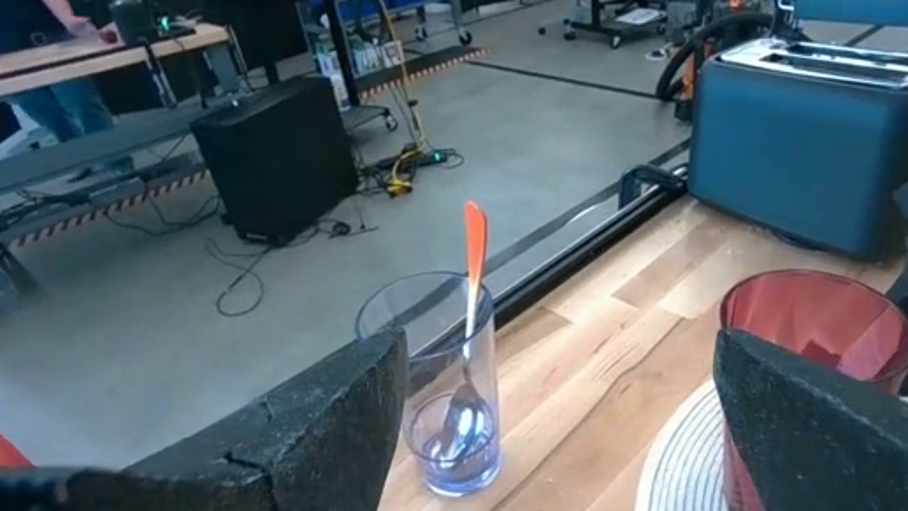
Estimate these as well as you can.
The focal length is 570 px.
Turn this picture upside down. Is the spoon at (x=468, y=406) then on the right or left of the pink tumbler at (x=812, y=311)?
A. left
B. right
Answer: B.
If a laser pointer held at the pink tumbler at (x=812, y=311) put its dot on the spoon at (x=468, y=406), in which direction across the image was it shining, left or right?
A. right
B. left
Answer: B.
